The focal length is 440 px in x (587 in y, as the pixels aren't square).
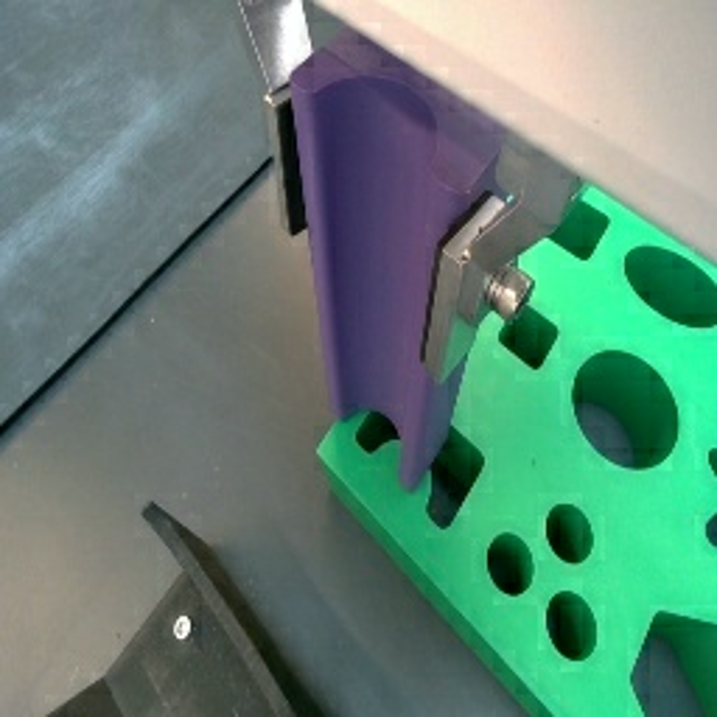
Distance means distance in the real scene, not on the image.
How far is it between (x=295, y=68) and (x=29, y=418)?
0.319 metres

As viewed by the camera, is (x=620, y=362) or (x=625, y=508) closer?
(x=625, y=508)

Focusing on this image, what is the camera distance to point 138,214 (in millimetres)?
358

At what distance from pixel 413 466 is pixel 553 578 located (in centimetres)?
7.6

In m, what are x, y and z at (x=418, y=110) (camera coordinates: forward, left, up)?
(0.120, -0.019, 0.051)

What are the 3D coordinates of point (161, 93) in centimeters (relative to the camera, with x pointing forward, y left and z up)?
(36.3, 15.9, 16.6)

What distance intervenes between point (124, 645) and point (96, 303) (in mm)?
195

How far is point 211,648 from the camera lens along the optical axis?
25.0 centimetres

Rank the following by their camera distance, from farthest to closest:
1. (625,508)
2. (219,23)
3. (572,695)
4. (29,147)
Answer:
(219,23)
(29,147)
(625,508)
(572,695)

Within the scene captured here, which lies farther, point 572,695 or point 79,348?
point 79,348

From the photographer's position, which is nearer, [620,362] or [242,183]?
[620,362]

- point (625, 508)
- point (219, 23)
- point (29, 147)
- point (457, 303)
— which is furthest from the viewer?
point (219, 23)

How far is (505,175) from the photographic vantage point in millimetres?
98

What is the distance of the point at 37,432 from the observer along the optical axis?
0.324 meters

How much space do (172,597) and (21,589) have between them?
4.23 inches

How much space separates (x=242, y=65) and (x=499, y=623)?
38.4 centimetres

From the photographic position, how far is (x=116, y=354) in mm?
344

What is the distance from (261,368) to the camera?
1.067 feet

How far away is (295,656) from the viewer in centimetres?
25.0

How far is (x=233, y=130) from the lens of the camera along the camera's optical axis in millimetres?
388

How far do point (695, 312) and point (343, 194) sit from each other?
0.814 feet

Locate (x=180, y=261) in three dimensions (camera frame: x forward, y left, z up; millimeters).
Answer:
(373, 145, 62)

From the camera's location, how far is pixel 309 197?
0.153 meters
